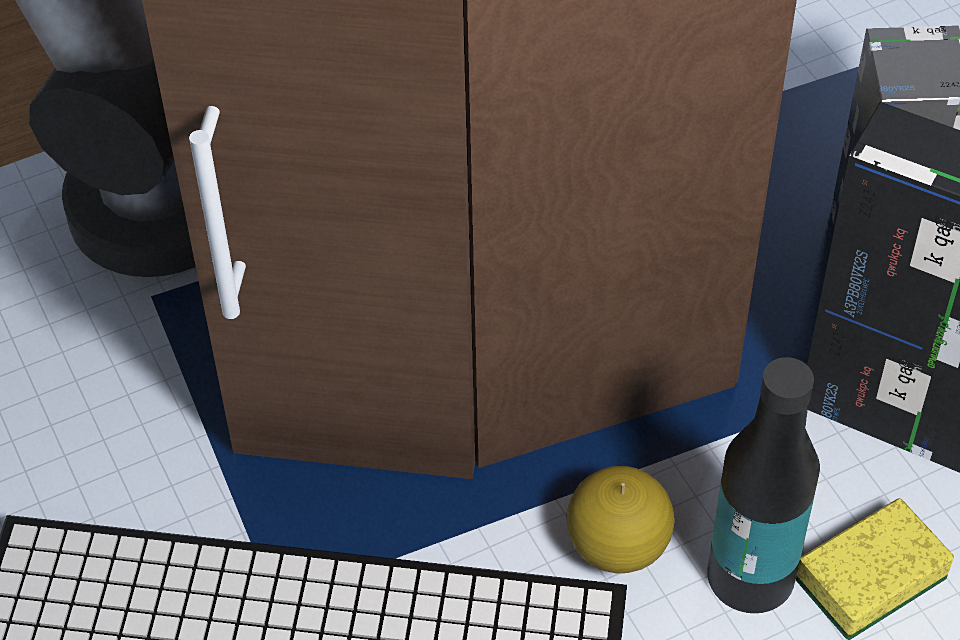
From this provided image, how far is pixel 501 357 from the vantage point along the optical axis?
4.315 ft

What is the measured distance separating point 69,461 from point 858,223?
0.582 m

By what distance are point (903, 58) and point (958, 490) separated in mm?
306

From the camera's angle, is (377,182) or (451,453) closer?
(377,182)

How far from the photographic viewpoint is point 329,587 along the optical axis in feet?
4.387

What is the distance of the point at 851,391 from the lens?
4.576 feet

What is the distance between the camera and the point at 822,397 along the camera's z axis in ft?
4.647

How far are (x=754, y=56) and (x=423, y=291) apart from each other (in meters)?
0.250

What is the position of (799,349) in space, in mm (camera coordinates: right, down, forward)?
(238, 22, 1471)

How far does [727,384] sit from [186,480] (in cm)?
39.8

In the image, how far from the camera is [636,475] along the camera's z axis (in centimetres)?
133.0

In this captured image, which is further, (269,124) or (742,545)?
(742,545)

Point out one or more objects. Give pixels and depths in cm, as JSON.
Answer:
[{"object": "sponge", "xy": [874, 568], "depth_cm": 132.2}]

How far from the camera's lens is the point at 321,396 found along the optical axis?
1345 millimetres

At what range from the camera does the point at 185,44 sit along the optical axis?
1090 millimetres

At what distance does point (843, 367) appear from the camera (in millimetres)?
1379

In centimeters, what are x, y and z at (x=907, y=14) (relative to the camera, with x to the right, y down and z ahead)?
(36.5, -26.1, 168.6)

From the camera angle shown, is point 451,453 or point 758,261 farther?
point 758,261
